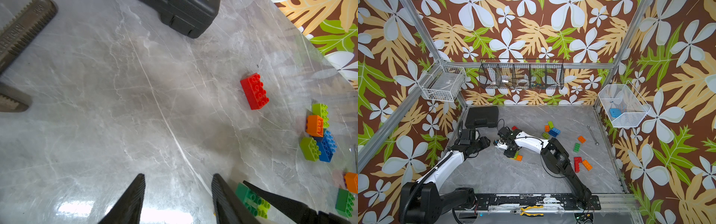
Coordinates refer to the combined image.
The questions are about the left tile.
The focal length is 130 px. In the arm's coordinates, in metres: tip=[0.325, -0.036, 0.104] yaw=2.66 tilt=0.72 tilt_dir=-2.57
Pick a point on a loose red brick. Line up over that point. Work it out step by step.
Loose red brick: at (254, 91)
Going straight down, the gripper lands at: (152, 157)
Offset right in the picture ≈ 0.197 m
Offset up in the picture ≈ 0.107 m
Picture right, in the arm's axes = (cos(yaw), sin(yaw)) = (cos(2.66), sin(2.66)) = (-0.886, 0.463)
Picture up, in the arm's axes = (-sin(yaw), cos(yaw)) = (-0.463, -0.886)
Move = offset right · picture right + offset up · picture up = 0.197 · (-0.886, 0.463) + 0.107 · (-0.463, -0.886) = (-0.224, -0.004) m
Goal = tip + move = (0.325, -0.036) + (-0.224, -0.004) = (0.101, -0.040) m
Length of the move = √((-0.224)² + (-0.004)²) = 0.224 m
Already lined up (within 0.02 m)? 0.224 ≥ 0.02, so no
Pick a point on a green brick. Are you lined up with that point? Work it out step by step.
Green brick: at (248, 196)
Going straight down, the gripper lands at: (152, 157)
Offset right in the picture ≈ 0.140 m
Offset up in the picture ≈ -0.058 m
Picture right, in the arm's axes = (cos(yaw), sin(yaw)) = (cos(2.66), sin(2.66)) = (-0.886, 0.463)
Picture up, in the arm's axes = (-sin(yaw), cos(yaw)) = (-0.463, -0.886)
Move = offset right · picture right + offset up · picture up = 0.140 · (-0.886, 0.463) + (-0.058) · (-0.463, -0.886) = (-0.097, 0.116) m
Goal = tip + move = (0.325, -0.036) + (-0.097, 0.116) = (0.228, 0.080) m
Length of the move = √((-0.097)² + 0.116²) = 0.151 m
Lined up (within 0.02 m)? 0.151 ≥ 0.02, so no
